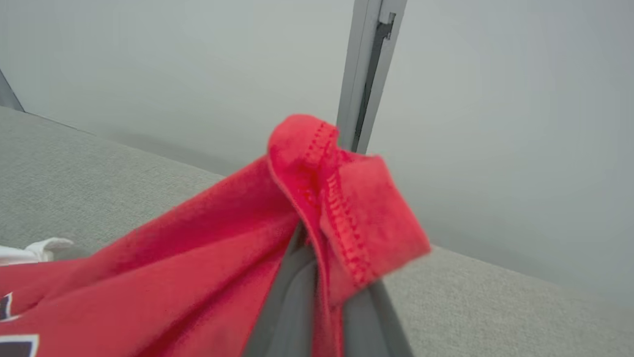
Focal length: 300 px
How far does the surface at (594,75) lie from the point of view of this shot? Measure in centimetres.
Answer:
36.1 cm
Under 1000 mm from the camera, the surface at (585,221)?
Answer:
Yes
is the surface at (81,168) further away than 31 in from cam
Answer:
No
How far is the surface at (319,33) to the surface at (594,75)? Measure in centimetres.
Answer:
36.7 cm
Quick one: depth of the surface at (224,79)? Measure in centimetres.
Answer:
52.8 cm
